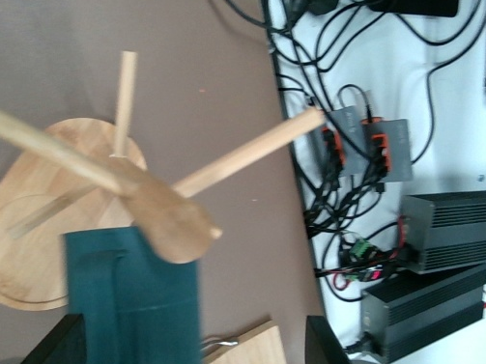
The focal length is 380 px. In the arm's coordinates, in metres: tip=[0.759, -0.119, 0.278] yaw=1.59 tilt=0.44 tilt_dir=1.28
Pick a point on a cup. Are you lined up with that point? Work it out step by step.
Cup: pixel (133, 322)
Where the gripper would land: (185, 323)
Gap right in the image ≈ -0.024 m
Gap up in the image ≈ 0.005 m
Image right, in the arm's axes = (cos(yaw), sin(yaw)) = (cos(1.59), sin(1.59)) = (-0.019, 1.000)
Image up, in the arm's axes = (-sin(yaw), cos(yaw)) = (-1.000, -0.019)
Move = gap right × image right + gap up × image up = -0.024 × (-0.019, 1.000) + 0.005 × (-1.000, -0.019) = (-0.005, -0.024) m
Goal = tip + move = (0.759, -0.119) + (-0.005, -0.024) = (0.754, -0.143) m
Distance to move = √((-0.005)² + (-0.024)²) = 0.025 m
Lined up (within 0.02 m)? 0.025 ≥ 0.02, so no
